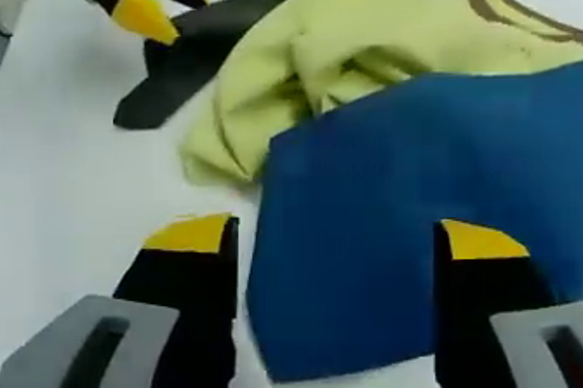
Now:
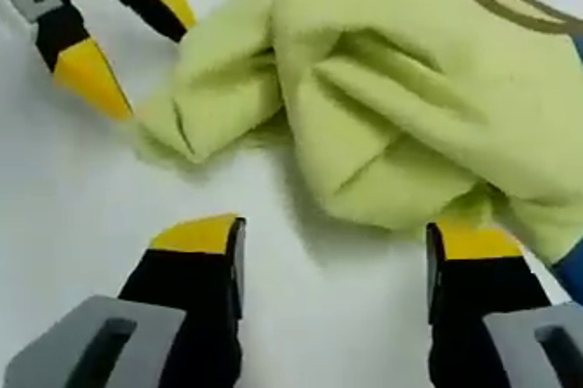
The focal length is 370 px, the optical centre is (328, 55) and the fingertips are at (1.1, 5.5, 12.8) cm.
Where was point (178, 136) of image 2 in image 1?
[229, 159]
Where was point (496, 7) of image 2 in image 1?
[503, 24]
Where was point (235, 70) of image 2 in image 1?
[269, 96]
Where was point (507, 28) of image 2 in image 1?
[512, 43]
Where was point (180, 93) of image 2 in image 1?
[224, 120]
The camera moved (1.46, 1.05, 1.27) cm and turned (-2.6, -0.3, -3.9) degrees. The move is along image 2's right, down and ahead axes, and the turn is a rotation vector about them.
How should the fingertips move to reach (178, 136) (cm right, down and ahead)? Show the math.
In image 1: (229, 159)
Lens distortion: too large to triangulate
Depth by eye: about 15.5 cm
Right of the camera: about -6.8 cm
Down from the camera: about 3.7 cm
From the fingertips = (right, down, depth) - fingertips = (-6.8, 3.7, 15.5) - (1.1, 5.5, 12.8) = (-7.9, -1.8, 2.7) cm
Is that point where the fingertips would close? no
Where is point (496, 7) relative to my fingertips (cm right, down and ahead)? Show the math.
In image 1: (503, 24)
Lens distortion: too large to triangulate
Depth by eye: about 27.6 cm
Right of the camera: about 13.6 cm
Down from the camera: about -3.8 cm
From the fingertips = (right, down, depth) - fingertips = (13.6, -3.8, 27.6) - (1.1, 5.5, 12.8) = (12.5, -9.3, 14.8) cm
Is that point where the fingertips would close? no
